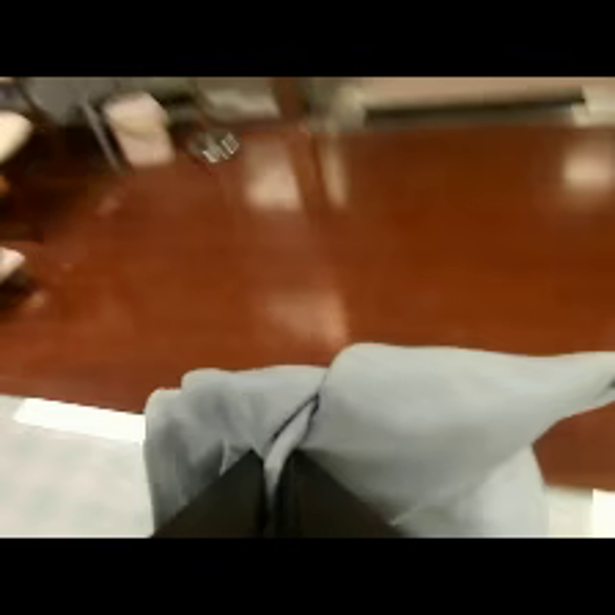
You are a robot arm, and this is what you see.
Input: Distance, point [80, 503] to point [105, 462] in centimeters? Roughly is fine. Reply in plain English.
Output: Measured point to point, point [80, 503] and point [105, 462] are 6cm apart.
Input: Would you say point [80, 503] lies more than 37cm from where the camera is?
Output: yep
Input: the depth at point [80, 470] in centimeters? Roughly is fine. Reply in plain English.
Output: The camera is separated from point [80, 470] by 85cm.
Input: Can you estimate how far point [78, 424] is from point [80, 470] in centimeters? Roughly is fine. Reply in plain English.
Output: The segment joining point [80, 470] and point [78, 424] has a length of 9cm.
Input: Report the point-to-point distance between point [20, 429] and point [59, 490]. Give it in centimeters. Roughly is fine. Reply in plain English.
Output: Point [59, 490] lies at a distance from point [20, 429] of about 14cm.
Input: Depth to point [20, 429], please. Give it in centimeters. Roughly is fine. Reply in plain English.
Output: Point [20, 429] lies at roughly 92cm from the camera.
Input: What's the distance to point [78, 424] from the camera position in centimeters? Roughly is fine. Reply in plain English.
Output: Relative to the camera, point [78, 424] sits at a depth of 91cm.
Input: Guess how far point [59, 490] is from the lens. Give it in centimeters. Roughly is fine. Reply in plain English.
Output: The camera sees point [59, 490] at a depth of 83cm.
